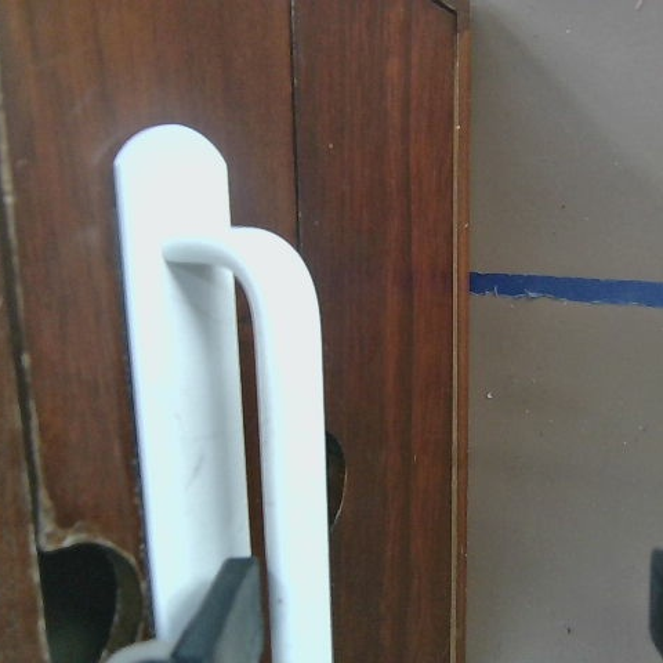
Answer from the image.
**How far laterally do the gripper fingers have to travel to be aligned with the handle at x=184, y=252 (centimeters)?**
Left by 5.7cm

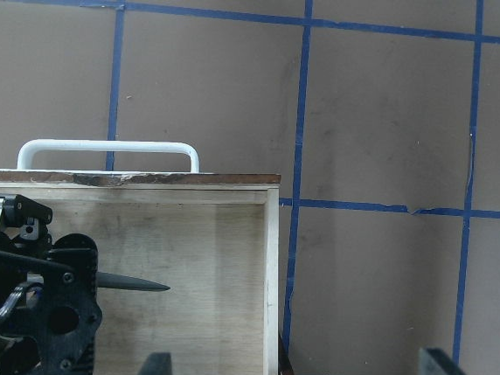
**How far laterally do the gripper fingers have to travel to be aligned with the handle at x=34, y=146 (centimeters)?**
Left by 22.4cm

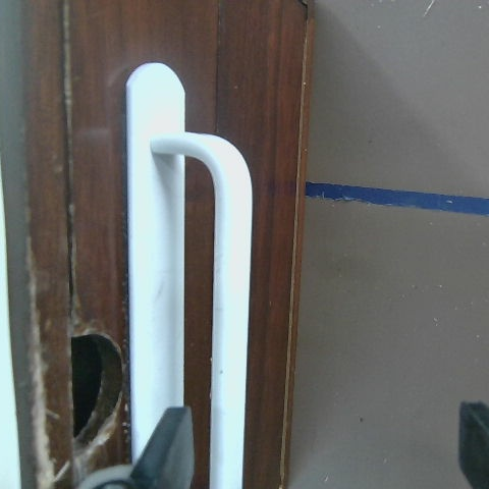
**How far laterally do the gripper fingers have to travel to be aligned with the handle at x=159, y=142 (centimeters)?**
Left by 5.3cm

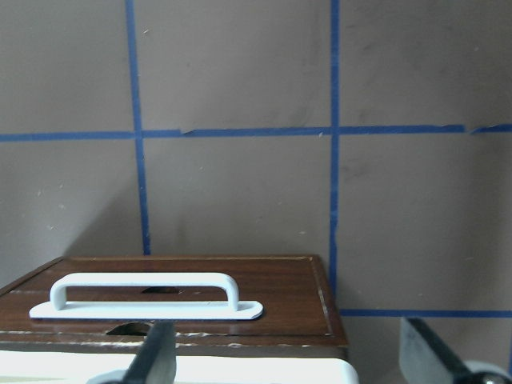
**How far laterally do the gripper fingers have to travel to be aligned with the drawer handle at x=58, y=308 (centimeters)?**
Left by 19.2cm

